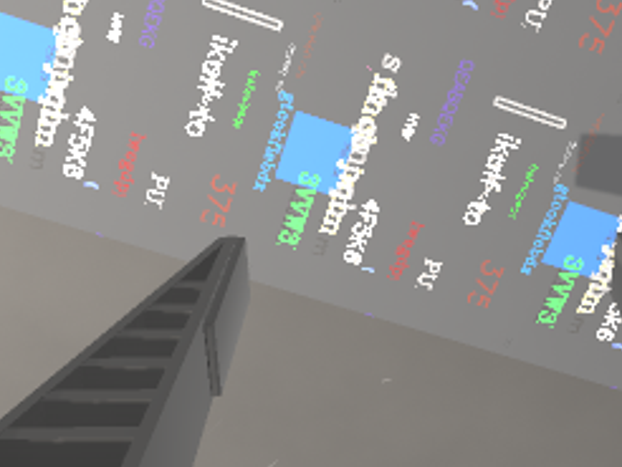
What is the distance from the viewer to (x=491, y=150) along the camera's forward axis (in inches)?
9.08

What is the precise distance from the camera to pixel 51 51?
22.8cm

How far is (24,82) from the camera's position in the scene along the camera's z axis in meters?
0.233

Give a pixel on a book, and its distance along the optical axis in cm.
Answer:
(375, 16), 21.7 cm

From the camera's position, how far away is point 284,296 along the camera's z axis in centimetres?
28.1

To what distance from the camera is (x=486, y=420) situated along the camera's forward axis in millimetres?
297

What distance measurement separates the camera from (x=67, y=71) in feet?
0.756

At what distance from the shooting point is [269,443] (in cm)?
30.7

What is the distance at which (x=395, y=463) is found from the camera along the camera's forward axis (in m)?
0.308
